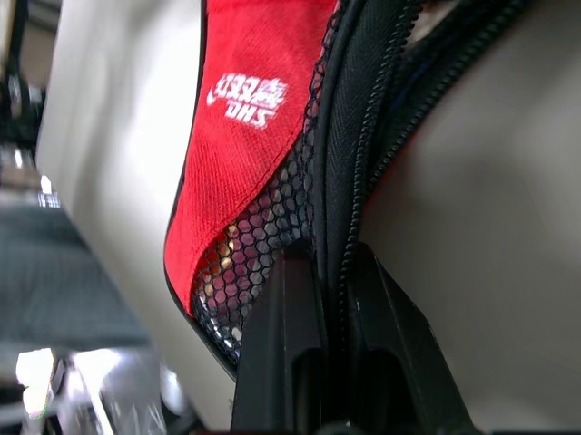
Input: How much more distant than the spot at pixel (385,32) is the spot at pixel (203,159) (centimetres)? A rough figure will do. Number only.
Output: 5
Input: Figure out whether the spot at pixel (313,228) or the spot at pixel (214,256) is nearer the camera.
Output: spot at pixel (313,228)
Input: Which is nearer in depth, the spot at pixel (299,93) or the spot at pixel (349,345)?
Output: spot at pixel (349,345)
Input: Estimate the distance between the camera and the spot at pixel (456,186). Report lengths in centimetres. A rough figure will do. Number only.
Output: 9
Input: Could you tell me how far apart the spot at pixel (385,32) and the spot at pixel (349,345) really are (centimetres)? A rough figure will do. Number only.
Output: 6
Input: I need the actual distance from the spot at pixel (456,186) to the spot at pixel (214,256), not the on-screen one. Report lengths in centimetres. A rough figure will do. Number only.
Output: 7
